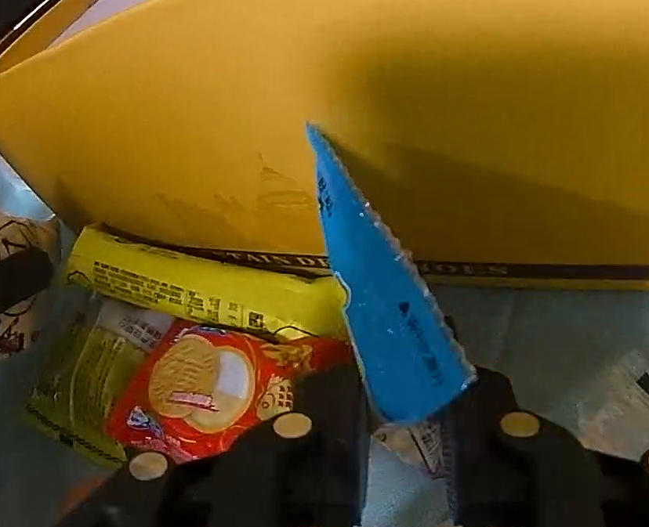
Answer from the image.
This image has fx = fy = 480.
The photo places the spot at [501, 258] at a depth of 14 centimeters.
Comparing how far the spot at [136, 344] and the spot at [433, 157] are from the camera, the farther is the spot at [136, 344].
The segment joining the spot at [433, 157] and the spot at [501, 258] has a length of 5 centimeters.
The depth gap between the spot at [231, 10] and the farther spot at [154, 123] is 4 centimeters.
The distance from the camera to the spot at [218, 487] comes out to 7 centimeters.
